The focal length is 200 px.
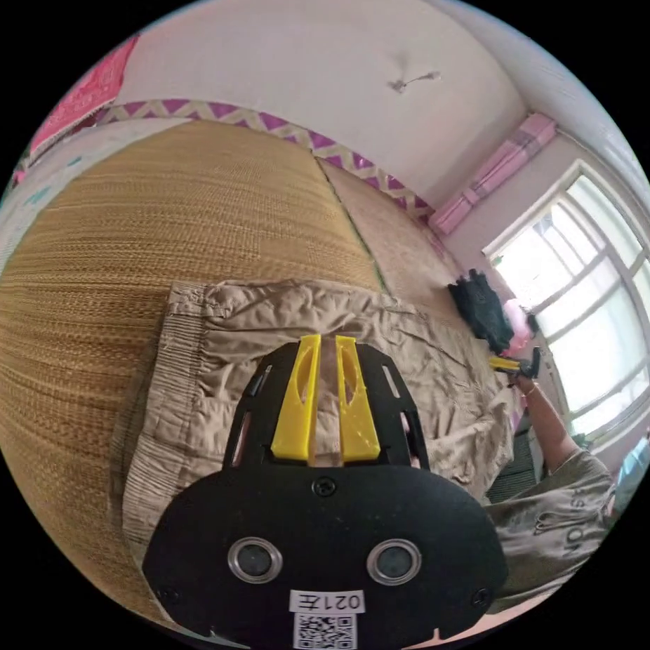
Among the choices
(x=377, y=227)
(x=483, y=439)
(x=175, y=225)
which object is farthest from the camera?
(x=377, y=227)

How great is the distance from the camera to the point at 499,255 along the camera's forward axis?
1.84m

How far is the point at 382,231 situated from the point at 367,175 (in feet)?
5.38

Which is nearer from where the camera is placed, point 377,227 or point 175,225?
point 175,225

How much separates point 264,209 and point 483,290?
119.8 cm

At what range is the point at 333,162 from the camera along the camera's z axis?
177.8 cm

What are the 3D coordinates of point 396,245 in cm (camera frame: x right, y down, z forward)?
(38.0, -42.8, 97.6)

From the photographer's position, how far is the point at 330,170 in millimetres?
1368

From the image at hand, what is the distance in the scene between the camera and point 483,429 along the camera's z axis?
0.48m

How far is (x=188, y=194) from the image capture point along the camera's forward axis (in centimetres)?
39.1

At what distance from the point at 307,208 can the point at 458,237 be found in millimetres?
2598

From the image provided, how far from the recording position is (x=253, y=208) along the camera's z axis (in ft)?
1.60

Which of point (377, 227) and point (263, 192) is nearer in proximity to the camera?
point (263, 192)

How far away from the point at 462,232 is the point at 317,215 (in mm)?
2583

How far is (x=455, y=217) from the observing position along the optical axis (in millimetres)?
2150

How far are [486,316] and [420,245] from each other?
2.414 feet

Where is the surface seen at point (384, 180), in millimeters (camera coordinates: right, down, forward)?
(725, -1816, 2058)

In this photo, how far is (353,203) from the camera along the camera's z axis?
103.2 cm

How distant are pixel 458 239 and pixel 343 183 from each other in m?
1.96

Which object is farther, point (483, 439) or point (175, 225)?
point (483, 439)

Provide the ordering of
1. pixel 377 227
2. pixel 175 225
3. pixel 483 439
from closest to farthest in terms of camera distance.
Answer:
pixel 175 225 < pixel 483 439 < pixel 377 227

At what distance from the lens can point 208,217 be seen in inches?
15.00

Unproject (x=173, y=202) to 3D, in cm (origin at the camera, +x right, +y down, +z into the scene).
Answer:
(-37.1, -30.5, 35.0)
